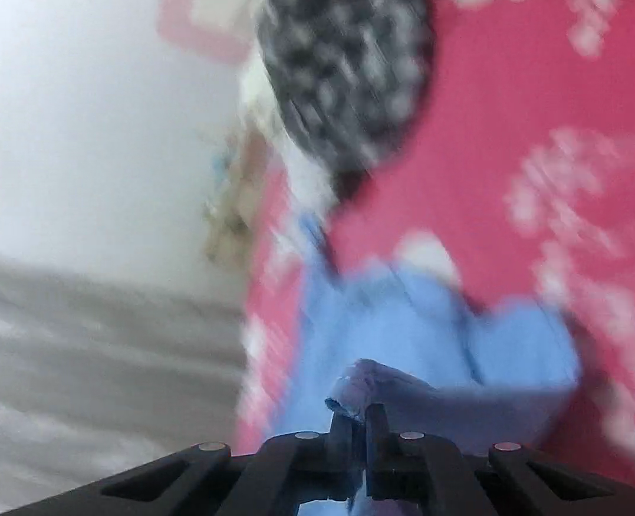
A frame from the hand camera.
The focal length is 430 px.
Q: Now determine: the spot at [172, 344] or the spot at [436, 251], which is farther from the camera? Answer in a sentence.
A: Of the spot at [172, 344] and the spot at [436, 251], the more remote from the camera is the spot at [172, 344].
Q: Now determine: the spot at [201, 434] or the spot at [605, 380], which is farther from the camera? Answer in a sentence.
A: Of the spot at [201, 434] and the spot at [605, 380], the more remote from the camera is the spot at [201, 434].
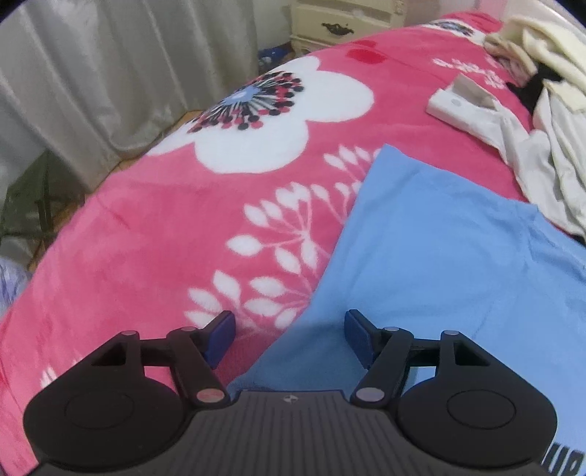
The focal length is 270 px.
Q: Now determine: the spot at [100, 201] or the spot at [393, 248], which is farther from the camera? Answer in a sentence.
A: Of the spot at [100, 201] and the spot at [393, 248], the more remote from the camera is the spot at [100, 201].
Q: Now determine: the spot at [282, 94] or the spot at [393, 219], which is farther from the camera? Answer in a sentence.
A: Of the spot at [282, 94] and the spot at [393, 219], the more remote from the camera is the spot at [282, 94].
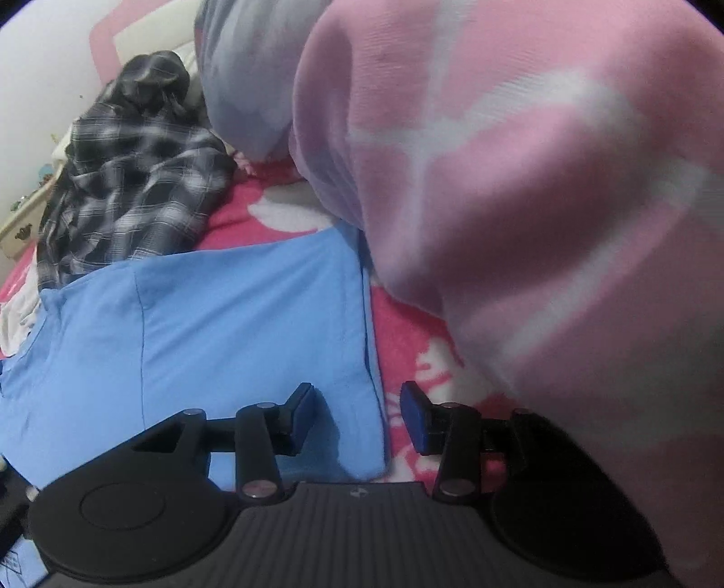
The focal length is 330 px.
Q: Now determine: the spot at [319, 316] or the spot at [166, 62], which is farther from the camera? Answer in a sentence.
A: Of the spot at [319, 316] and the spot at [166, 62], the more remote from the camera is the spot at [166, 62].
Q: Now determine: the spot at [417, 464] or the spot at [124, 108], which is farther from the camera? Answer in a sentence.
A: Of the spot at [417, 464] and the spot at [124, 108], the more remote from the camera is the spot at [124, 108].
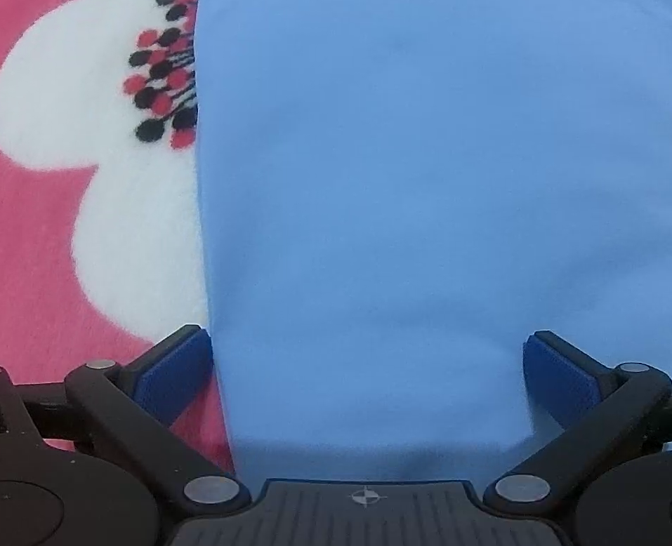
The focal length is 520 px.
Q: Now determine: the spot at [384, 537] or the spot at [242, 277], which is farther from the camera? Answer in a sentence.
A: Of the spot at [384, 537] and the spot at [242, 277], the more remote from the camera is the spot at [242, 277].
